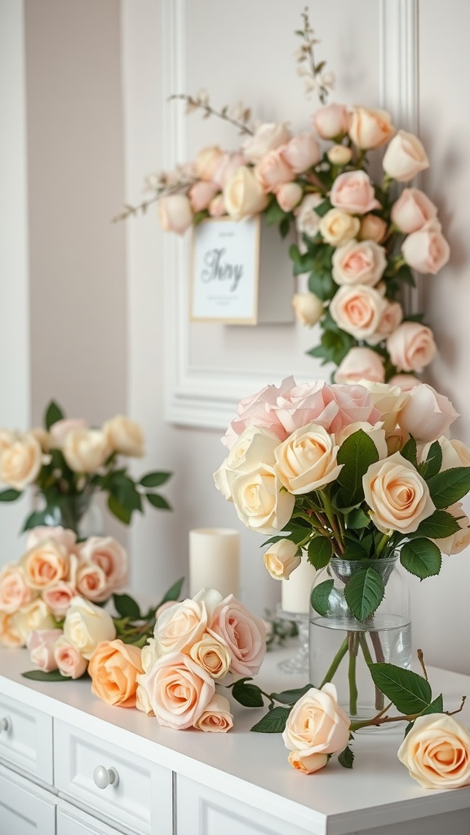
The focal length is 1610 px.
Please tell me how long the green rose leaf at <402, 687> is. (in meters)
0.07

open gripper how much for the framed sign? (in meters)
0.09

Could you tell me whether the white pillar candle at <214, 560> would fit into a gap 0.05 meters wide? Reply YES or NO.
NO

Let me know whether the clear glass vase at <359, 637> exceeds 0.06 meters in width. Reply YES or NO.
YES

